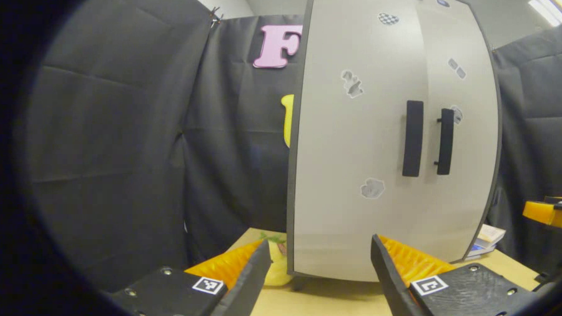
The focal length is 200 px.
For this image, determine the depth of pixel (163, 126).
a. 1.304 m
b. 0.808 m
b

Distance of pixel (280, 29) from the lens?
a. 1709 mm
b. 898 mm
b

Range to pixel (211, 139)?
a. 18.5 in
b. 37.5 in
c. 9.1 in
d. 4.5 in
b

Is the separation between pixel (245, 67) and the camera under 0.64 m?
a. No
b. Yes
a

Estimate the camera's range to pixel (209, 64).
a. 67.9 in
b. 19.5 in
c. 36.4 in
c

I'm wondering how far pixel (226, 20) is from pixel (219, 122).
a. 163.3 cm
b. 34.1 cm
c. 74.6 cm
c

